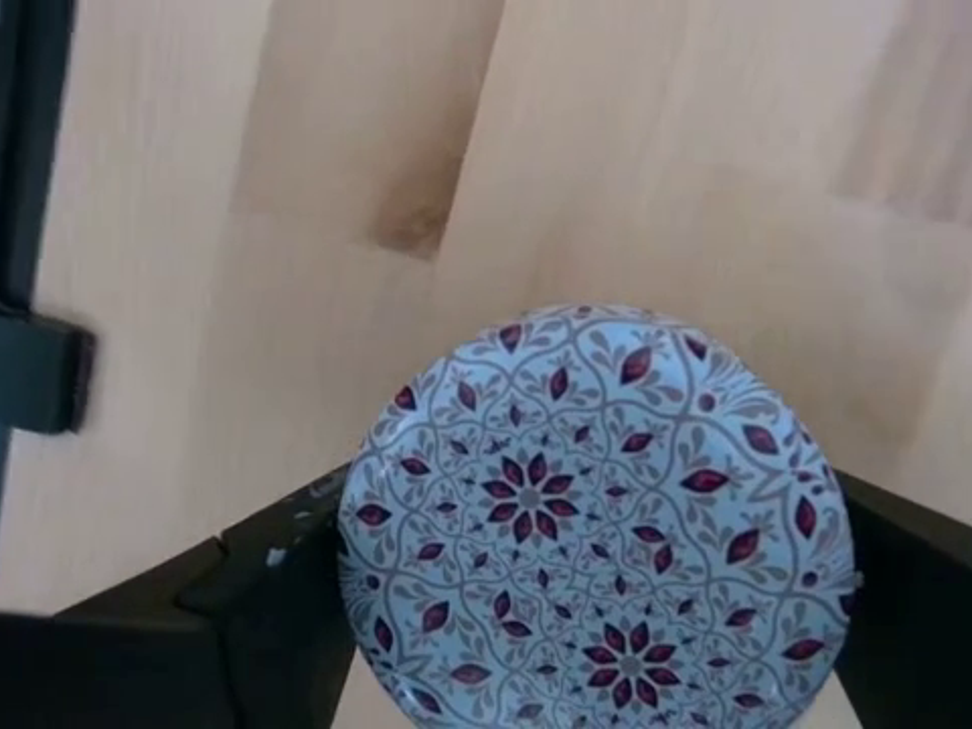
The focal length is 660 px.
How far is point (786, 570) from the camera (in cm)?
7.5
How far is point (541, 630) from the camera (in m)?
0.081
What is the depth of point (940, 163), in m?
0.115
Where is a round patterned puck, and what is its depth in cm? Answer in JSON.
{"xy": [600, 515], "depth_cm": 7.7}
